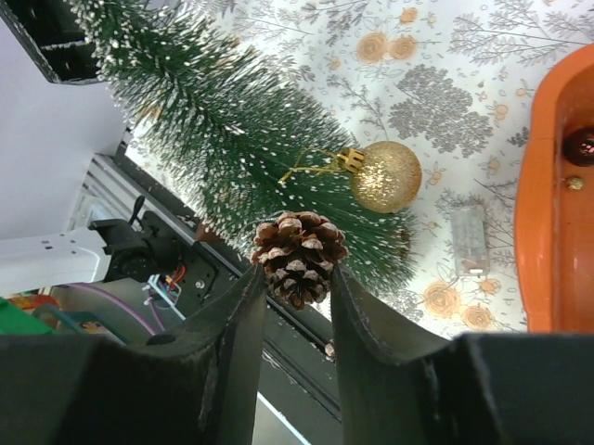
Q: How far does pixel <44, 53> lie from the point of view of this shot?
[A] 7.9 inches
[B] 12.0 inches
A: [A]
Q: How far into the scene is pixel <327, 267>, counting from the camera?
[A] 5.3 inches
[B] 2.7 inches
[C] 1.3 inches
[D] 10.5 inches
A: [A]
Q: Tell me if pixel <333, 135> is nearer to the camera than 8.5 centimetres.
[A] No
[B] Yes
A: [A]
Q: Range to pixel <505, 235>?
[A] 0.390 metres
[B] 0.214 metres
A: [A]
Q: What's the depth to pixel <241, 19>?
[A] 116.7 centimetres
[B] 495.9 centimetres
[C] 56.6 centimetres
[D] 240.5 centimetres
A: [C]
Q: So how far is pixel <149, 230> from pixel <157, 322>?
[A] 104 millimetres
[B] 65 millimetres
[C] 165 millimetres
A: [C]
